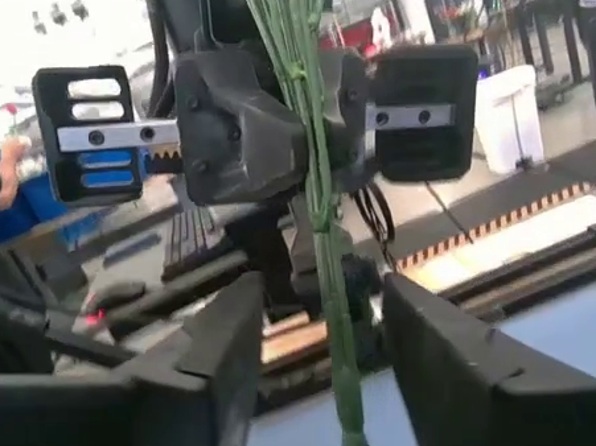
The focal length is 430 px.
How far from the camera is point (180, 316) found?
2.647ft

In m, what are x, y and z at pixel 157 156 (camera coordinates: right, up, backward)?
(-0.062, 0.030, -0.187)

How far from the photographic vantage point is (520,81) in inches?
124.08

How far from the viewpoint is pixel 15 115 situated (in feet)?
11.52

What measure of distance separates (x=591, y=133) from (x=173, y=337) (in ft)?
13.15

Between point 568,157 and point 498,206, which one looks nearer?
point 498,206

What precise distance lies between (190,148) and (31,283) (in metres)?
3.00

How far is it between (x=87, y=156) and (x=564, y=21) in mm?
4990

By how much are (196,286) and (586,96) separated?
15.003 ft

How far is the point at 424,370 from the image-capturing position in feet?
0.26

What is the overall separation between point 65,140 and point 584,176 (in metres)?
3.20

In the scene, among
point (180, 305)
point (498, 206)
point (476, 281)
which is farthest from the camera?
point (498, 206)

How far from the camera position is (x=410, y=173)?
8.16 inches

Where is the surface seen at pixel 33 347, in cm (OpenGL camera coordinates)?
(-27.2, -12.8, -43.0)

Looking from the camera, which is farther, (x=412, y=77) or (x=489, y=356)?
(x=412, y=77)

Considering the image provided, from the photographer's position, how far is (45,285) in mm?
2702

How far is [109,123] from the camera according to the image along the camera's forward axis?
17.9 cm

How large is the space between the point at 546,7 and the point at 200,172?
490.4 centimetres

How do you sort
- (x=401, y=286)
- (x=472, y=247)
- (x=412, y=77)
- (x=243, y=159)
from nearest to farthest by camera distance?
1. (x=401, y=286)
2. (x=243, y=159)
3. (x=412, y=77)
4. (x=472, y=247)

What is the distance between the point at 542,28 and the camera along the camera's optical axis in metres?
4.06

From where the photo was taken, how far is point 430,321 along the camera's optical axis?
0.256 ft

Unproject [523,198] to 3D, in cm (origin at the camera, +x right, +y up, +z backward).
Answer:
(144.3, 15.7, -277.6)

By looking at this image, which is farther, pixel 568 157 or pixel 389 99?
pixel 568 157
